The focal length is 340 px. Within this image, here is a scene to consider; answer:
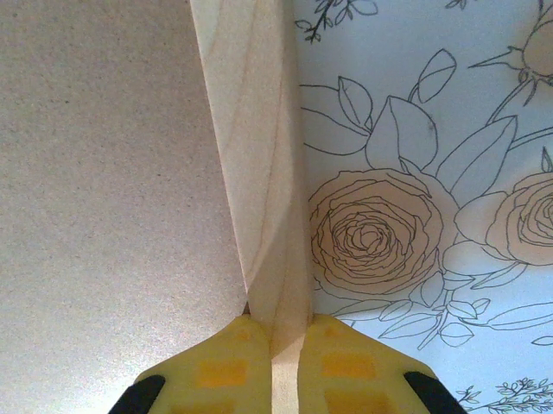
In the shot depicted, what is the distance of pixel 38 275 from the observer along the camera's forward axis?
0.112 meters

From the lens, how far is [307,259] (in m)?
0.083

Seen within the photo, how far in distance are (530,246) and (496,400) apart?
0.061 meters

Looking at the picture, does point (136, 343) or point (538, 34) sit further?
point (136, 343)

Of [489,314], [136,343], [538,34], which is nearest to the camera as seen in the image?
[538,34]

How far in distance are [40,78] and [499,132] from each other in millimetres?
104

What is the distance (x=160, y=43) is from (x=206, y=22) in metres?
0.013

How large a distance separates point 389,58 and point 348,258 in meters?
0.050

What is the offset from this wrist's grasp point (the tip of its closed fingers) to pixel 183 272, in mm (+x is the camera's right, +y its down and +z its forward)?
(-30, -16, 7)

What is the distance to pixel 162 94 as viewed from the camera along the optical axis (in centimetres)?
7.5

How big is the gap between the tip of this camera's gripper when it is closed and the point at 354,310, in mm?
22

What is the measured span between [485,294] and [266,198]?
0.065 m

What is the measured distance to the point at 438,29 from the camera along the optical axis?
0.063m

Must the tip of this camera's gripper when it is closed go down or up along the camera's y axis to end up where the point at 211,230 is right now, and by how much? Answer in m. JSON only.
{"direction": "up", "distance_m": 0.029}

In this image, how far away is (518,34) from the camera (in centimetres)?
6.2

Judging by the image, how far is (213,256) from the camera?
0.096 m

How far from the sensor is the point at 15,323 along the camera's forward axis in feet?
0.413

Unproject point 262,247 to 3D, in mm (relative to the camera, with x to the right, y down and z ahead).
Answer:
(-4, 10, 82)

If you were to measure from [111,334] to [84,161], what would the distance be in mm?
67

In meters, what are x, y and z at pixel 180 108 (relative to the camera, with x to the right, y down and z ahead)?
(-0.022, -0.022, 0.076)

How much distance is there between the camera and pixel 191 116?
7.7cm

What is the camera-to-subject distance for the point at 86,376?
0.135 meters

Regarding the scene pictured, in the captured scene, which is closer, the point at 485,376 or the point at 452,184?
the point at 452,184

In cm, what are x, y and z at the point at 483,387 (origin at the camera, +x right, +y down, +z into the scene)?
(6.5, 5.8, 10.6)

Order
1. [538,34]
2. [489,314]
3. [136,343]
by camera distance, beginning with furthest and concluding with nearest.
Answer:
1. [136,343]
2. [489,314]
3. [538,34]

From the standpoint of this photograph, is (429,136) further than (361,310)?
No

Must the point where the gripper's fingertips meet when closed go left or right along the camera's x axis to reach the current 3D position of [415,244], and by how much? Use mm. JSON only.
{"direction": "right", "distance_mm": 33}
